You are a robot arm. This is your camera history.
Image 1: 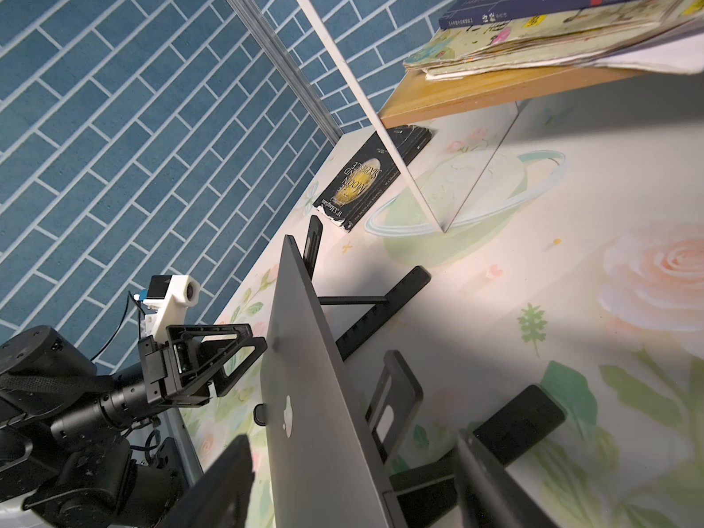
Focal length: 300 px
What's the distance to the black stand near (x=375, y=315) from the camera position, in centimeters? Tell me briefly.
Close to 37.9 centimeters.

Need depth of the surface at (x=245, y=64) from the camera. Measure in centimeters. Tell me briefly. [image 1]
Close to 71.9 centimeters.

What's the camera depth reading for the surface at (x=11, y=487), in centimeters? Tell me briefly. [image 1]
Depth: 26.2 centimeters.

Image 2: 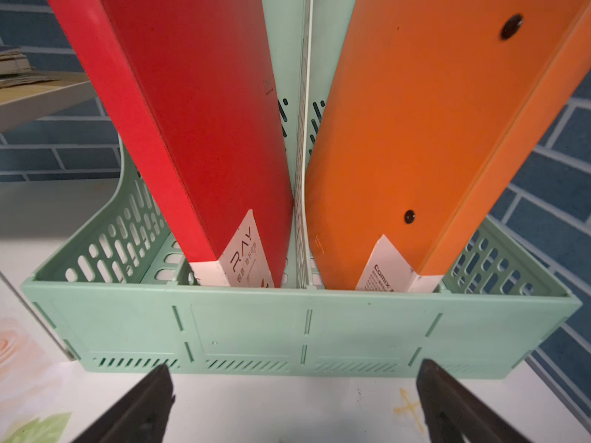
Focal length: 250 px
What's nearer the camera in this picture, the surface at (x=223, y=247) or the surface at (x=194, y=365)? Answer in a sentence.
The surface at (x=223, y=247) sits closer.

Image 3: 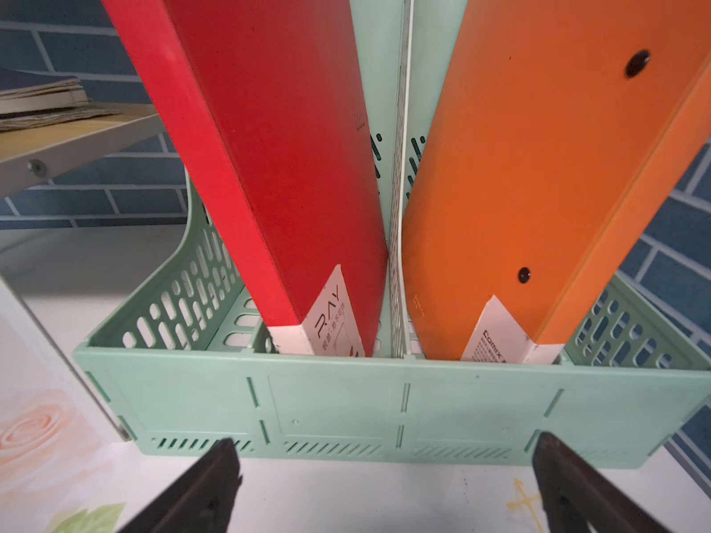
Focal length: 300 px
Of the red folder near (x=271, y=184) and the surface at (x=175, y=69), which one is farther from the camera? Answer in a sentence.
I'd go with the red folder near (x=271, y=184).

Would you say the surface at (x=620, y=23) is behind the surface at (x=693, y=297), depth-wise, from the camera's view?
no

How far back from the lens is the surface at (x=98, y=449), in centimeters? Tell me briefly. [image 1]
Roughly 33.3 centimeters.

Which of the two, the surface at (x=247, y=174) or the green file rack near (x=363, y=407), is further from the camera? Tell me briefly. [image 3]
the green file rack near (x=363, y=407)

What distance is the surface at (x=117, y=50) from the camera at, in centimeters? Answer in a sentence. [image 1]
It's roughly 56.6 centimeters from the lens.

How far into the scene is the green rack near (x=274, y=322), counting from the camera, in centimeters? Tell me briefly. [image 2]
15.4 centimeters from the camera.

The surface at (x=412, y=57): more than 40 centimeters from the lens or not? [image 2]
no

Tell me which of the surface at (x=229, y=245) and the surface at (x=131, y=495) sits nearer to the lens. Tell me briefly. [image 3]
The surface at (x=229, y=245), it seems.

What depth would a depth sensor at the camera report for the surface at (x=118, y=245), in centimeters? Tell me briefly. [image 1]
Around 59.8 centimeters.

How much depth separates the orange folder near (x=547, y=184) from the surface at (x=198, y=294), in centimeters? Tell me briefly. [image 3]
Around 11.8 centimeters, I think.

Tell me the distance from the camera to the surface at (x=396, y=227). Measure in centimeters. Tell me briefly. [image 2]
16.8 centimeters, roughly.

